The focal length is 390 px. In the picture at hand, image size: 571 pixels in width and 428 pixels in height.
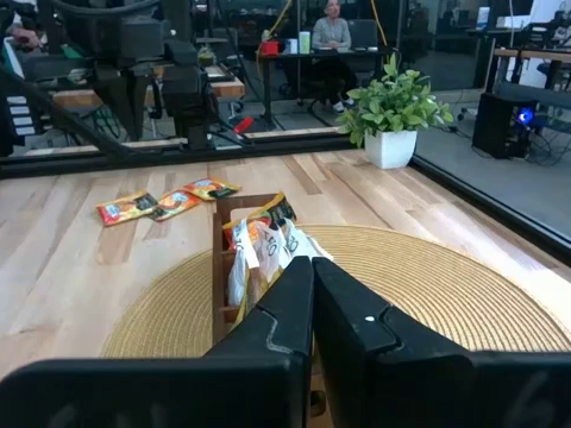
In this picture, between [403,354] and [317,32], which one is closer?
[403,354]

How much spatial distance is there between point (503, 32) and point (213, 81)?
371.3 cm

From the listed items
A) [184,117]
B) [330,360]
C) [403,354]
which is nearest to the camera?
[403,354]

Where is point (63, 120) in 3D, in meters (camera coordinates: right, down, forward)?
(-0.374, -0.157, 0.643)

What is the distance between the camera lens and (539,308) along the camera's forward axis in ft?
1.08

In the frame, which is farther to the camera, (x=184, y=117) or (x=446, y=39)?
(x=446, y=39)

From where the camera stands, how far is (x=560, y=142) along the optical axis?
3.23 m

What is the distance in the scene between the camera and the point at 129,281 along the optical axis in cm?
38.5

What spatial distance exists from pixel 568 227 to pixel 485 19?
99.36 inches

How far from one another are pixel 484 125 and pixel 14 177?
341.0cm

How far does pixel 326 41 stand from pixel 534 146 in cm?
196.6

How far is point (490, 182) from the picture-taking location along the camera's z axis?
8.639 feet

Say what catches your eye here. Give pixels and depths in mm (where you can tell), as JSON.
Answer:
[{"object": "box", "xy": [258, 257]}, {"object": "table", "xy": [378, 205], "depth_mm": 542}]

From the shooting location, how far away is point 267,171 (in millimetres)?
678

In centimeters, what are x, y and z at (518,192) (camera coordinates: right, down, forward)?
(150.3, -14.3, 249.5)

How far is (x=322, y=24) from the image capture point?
130.13 inches

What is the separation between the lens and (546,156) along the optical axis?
313.7 centimetres

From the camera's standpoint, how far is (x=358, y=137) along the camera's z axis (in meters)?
0.70
